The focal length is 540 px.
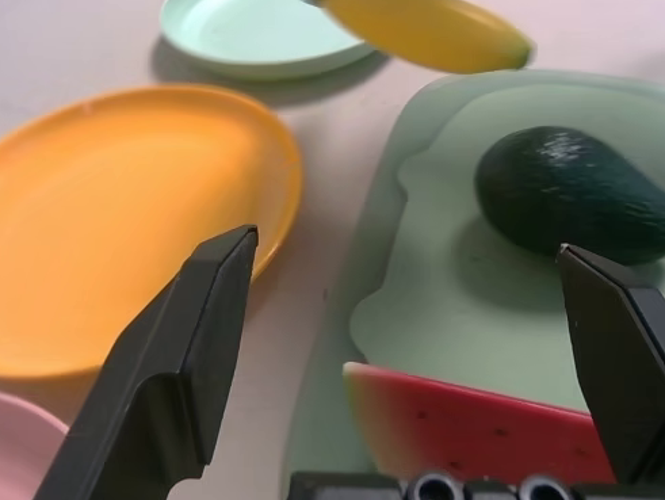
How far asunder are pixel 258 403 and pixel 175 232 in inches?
4.02

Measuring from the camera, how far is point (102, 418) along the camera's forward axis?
0.073m

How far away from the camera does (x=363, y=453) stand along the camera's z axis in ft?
0.621

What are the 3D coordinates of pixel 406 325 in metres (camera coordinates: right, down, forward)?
(0.031, 0.031, 0.220)

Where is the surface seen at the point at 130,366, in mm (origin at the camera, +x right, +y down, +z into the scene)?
(-29, 17, 81)

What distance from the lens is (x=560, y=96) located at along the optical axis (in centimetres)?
30.4

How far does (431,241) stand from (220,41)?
0.802 feet

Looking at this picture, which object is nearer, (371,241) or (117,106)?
(371,241)

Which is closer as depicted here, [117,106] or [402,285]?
[402,285]

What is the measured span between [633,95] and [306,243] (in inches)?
8.21

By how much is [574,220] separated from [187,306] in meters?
0.157

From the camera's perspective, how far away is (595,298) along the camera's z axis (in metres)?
0.104

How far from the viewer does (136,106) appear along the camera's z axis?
1.078 ft

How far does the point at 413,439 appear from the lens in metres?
0.143

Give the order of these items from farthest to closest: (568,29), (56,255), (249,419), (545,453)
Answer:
(568,29), (56,255), (249,419), (545,453)

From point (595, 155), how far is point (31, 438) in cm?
22.9

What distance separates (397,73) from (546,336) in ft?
0.687

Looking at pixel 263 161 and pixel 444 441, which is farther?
pixel 263 161

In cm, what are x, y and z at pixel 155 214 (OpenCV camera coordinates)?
(-9.1, -1.8, 28.0)

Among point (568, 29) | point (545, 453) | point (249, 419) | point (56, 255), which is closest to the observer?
point (545, 453)

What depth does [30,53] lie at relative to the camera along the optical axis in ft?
1.406

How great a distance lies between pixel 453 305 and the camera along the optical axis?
0.223 meters

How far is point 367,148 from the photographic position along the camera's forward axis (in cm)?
30.2
